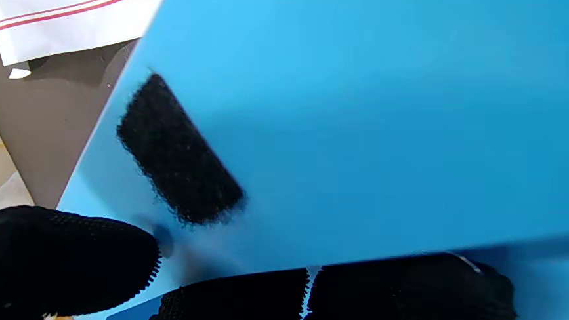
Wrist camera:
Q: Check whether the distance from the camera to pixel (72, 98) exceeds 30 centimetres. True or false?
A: false
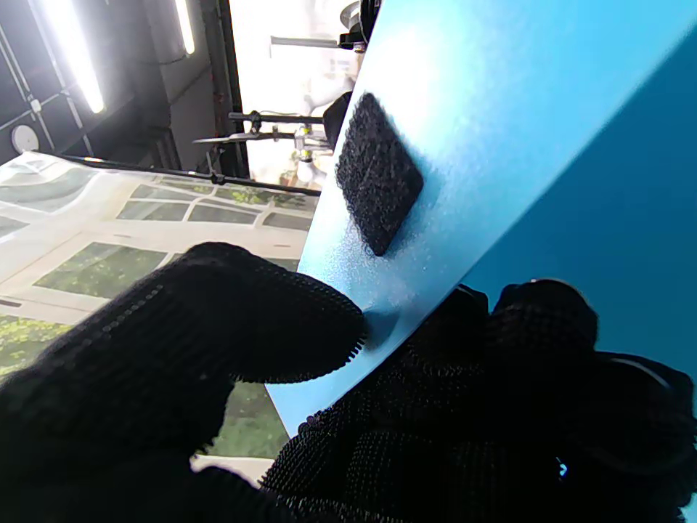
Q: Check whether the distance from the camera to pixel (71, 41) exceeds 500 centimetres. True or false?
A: false
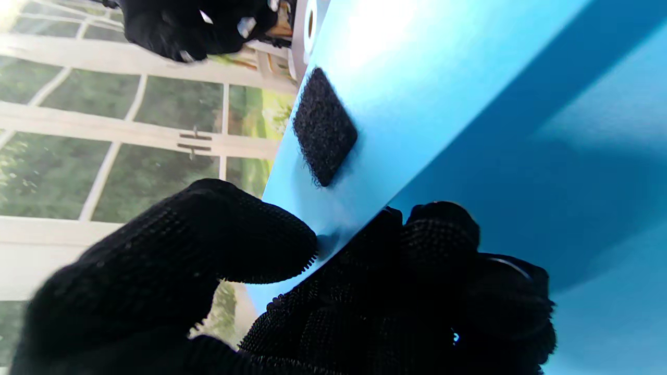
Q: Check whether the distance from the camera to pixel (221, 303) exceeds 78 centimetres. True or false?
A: false
